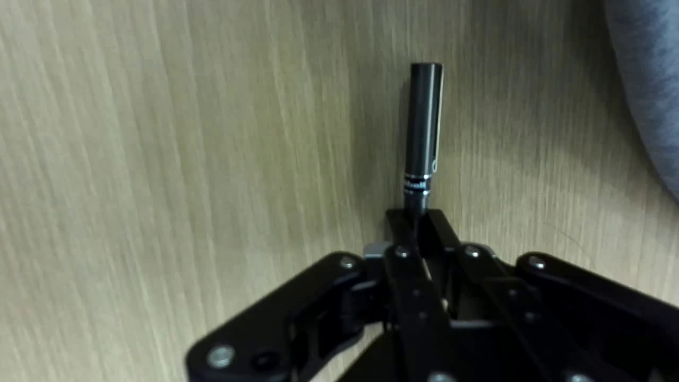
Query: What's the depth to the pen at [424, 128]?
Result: I'd estimate 14 centimetres.
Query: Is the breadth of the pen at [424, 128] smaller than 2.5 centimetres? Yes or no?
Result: yes
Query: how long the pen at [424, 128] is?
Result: 6 centimetres, roughly.
